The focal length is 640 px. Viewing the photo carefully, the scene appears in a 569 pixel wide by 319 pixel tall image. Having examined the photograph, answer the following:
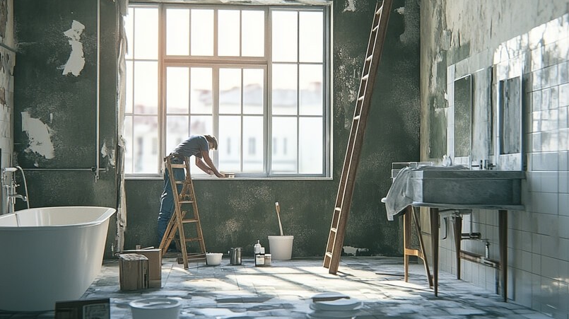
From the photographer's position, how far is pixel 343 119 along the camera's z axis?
7.54 meters

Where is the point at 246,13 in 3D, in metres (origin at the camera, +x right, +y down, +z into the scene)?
(-0.46, -1.74, 7.64)

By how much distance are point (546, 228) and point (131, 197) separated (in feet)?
14.7

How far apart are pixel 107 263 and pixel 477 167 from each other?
395 cm

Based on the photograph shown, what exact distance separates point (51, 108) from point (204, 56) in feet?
6.02

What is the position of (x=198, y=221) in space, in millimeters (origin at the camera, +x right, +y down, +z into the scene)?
(-922, 657, 6833)

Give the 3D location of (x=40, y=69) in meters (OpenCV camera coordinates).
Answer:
(-2.71, -1.00, 7.01)

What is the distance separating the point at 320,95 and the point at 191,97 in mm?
1538

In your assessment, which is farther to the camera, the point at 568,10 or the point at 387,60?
the point at 387,60

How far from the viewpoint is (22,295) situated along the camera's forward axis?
446cm

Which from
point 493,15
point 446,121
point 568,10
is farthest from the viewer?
point 446,121

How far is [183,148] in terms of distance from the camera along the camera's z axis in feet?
22.6

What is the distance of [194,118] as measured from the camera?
24.8 feet

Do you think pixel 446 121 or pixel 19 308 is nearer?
pixel 19 308

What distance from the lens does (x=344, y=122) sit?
7540mm

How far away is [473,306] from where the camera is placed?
4.82 m

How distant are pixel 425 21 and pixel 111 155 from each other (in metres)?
3.89

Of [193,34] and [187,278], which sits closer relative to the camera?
[187,278]

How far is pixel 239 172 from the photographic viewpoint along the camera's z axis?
7618 millimetres

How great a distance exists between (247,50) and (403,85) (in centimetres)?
190

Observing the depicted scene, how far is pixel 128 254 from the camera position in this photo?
5530 mm

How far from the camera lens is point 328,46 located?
7.69 metres

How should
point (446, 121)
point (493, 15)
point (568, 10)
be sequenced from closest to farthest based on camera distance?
point (568, 10) → point (493, 15) → point (446, 121)
